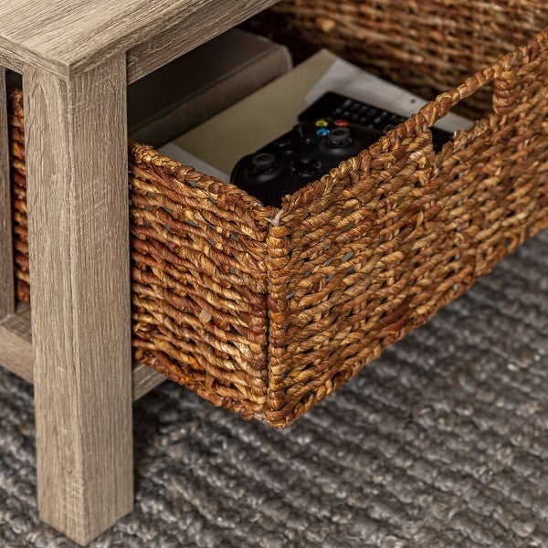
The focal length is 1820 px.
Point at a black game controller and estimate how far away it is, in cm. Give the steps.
Position in the image: (300, 158)
Edges: (237, 185), (376, 131)
Span in the image = √((376 - 237)² + (185 - 131)²) = 149 px
Real span ≈ 13.9 cm
Depth = focal length × real span / span in the image = 1820 × 13.9 / 149 = 169.8 cm
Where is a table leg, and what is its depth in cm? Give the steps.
Position in the image: (81, 296)
Edges: (74, 77), (85, 541)
Span in the image = √((85 - 74)² + (541 - 77)²) = 464 px
Real span ≈ 39.8 cm
Depth = focal length × real span / span in the image = 1820 × 39.8 / 464 = 156.1 cm
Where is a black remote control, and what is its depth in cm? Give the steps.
Position in the image: (363, 115)
Edges: (311, 104), (450, 137)
Span in the image = √((450 - 311)² + (137 - 104)²) = 143 px
Real span ≈ 14.4 cm
Depth = focal length × real span / span in the image = 1820 × 14.4 / 143 = 183.3 cm
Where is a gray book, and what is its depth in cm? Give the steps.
Position in the image: (201, 85)
Edges: (128, 123), (278, 45)
Span in the image = √((278 - 128)² + (123 - 45)²) = 169 px
Real span ≈ 17.4 cm
Depth = focal length × real span / span in the image = 1820 × 17.4 / 169 = 187.4 cm
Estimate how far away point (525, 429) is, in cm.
183.1
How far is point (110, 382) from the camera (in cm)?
162.0
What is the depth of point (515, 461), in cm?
179.5
